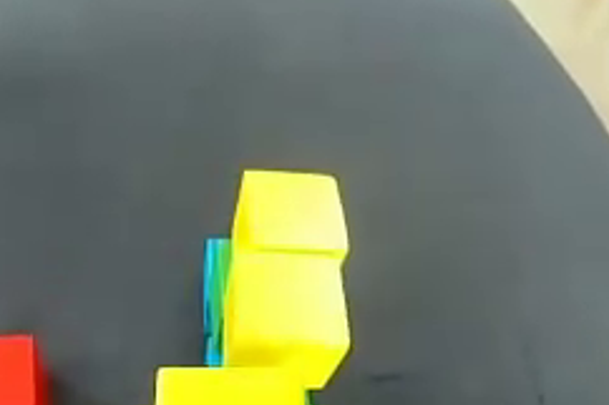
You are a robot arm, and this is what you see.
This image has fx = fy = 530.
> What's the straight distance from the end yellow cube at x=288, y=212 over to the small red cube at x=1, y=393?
117 mm
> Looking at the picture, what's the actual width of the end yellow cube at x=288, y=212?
31 mm
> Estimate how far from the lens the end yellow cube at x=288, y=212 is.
157 mm
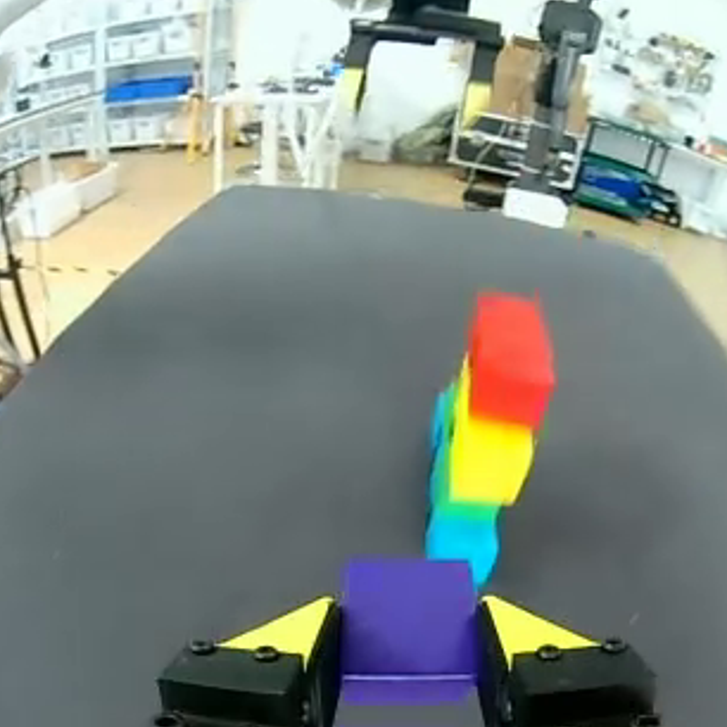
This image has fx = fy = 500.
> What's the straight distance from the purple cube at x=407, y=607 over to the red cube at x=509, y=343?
136 mm
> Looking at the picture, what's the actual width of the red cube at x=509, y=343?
35 mm
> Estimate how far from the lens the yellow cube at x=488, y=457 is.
212 mm
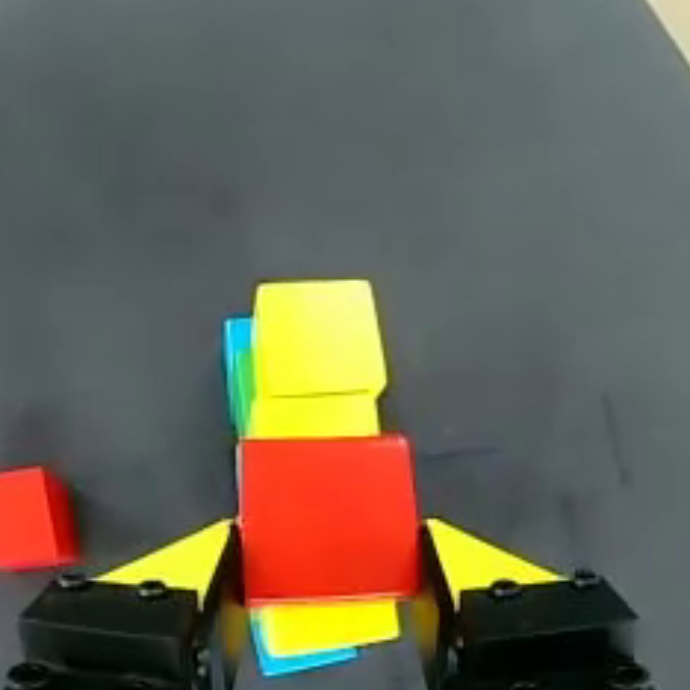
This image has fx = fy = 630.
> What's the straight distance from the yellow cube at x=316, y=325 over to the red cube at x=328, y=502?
55 mm
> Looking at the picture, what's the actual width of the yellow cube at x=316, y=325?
31 mm
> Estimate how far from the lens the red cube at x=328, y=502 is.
110 mm
